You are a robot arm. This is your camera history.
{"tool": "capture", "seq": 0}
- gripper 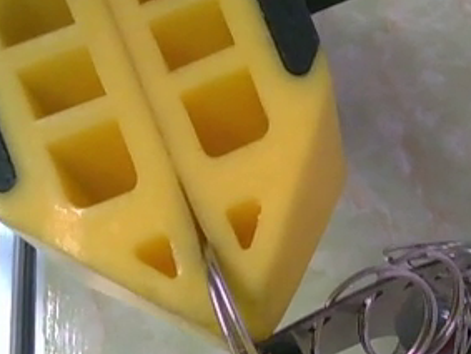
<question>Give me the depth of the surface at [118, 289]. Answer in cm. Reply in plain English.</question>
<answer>Looks like 9.1 centimeters.</answer>
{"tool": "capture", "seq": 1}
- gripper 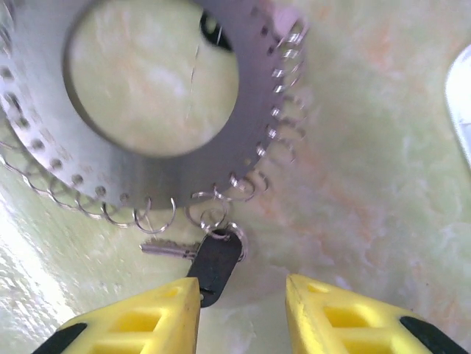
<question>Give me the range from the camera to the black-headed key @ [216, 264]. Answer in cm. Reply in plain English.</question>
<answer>Around 15.1 centimeters.</answer>
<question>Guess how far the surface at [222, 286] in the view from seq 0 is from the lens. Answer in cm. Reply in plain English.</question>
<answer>It's roughly 8.7 centimeters from the lens.</answer>
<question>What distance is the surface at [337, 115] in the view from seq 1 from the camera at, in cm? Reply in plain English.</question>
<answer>It's 18.7 centimeters away.</answer>
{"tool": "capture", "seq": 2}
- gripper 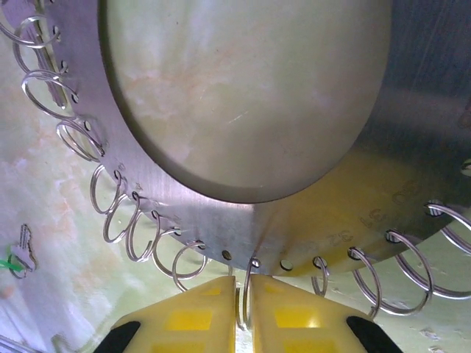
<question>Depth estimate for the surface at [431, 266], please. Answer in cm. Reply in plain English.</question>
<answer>Roughly 7.4 centimeters from the viewpoint.</answer>
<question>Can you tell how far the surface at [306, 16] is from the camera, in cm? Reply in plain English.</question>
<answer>Somewhere near 6.6 centimeters.</answer>
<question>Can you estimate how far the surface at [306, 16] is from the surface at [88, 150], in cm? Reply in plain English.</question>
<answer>It comes to 10.6 centimeters.</answer>
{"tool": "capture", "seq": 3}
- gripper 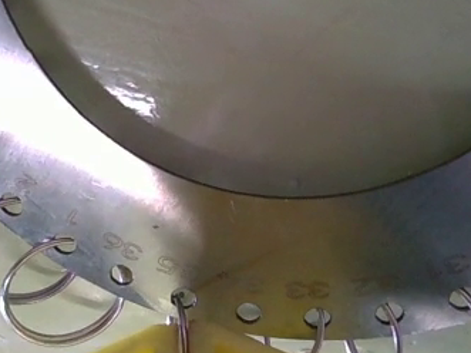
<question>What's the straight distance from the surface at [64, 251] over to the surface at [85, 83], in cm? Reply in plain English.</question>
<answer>My estimate is 3.3 centimeters.</answer>
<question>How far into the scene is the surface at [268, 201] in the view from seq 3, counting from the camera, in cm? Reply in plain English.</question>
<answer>It's 9.1 centimeters away.</answer>
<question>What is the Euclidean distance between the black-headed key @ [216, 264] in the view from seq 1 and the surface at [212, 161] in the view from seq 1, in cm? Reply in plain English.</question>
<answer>Roughly 5.5 centimeters in a straight line.</answer>
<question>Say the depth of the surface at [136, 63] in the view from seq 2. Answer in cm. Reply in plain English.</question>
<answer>It's roughly 9.5 centimeters from the lens.</answer>
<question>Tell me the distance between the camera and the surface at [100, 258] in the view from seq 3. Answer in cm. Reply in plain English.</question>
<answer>I'd say 10.1 centimeters.</answer>
